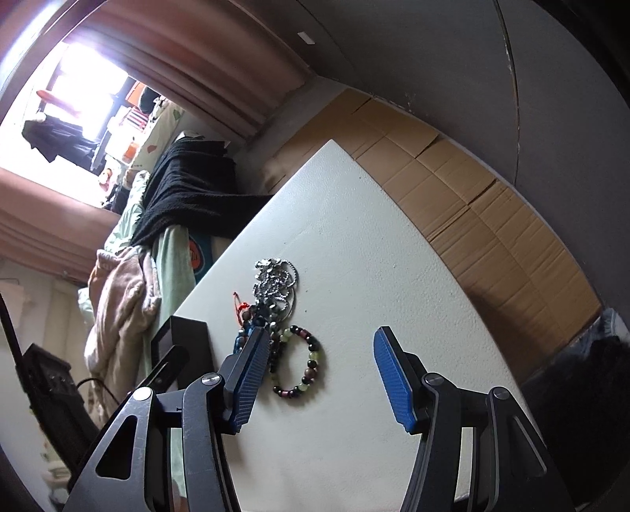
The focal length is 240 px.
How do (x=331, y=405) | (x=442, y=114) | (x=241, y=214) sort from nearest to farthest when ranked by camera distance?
(x=331, y=405)
(x=442, y=114)
(x=241, y=214)

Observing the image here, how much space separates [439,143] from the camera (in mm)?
617

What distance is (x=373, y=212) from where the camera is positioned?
19.3cm

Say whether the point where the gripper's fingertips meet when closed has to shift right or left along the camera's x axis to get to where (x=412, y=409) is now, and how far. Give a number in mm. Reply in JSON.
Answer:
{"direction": "right", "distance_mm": 27}

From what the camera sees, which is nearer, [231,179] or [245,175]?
[231,179]

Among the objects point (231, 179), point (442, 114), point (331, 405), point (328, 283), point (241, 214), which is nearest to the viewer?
point (331, 405)

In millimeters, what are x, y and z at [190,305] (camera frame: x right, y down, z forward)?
(-210, 57, 357)

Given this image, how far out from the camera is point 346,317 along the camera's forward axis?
0.19 metres

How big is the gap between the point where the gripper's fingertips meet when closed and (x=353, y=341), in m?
0.06

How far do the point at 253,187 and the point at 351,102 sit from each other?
65.7 centimetres

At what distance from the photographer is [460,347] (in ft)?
0.41

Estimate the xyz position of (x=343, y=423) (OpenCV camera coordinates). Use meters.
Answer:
(0.019, 0.117, 0.161)

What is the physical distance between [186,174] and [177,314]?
68.4 cm

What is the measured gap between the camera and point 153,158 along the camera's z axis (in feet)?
3.94

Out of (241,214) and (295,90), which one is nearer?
(241,214)

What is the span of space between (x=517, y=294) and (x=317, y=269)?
0.49 meters

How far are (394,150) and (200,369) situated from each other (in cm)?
80.4

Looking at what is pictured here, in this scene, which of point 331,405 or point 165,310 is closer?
point 331,405

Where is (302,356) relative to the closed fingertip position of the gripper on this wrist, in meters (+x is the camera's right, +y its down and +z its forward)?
(-0.015, 0.037, 0.073)

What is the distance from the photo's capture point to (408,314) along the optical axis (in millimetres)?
156

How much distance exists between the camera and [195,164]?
88.8cm

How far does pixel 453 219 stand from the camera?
0.55m

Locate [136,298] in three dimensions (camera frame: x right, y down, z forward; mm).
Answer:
(-448, 68, 472)

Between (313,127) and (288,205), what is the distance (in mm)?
981

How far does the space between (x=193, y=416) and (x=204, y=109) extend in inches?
59.80

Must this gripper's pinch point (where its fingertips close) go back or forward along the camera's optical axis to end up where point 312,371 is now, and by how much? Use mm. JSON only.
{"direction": "forward", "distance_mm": 59}

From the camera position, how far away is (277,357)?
0.22 m
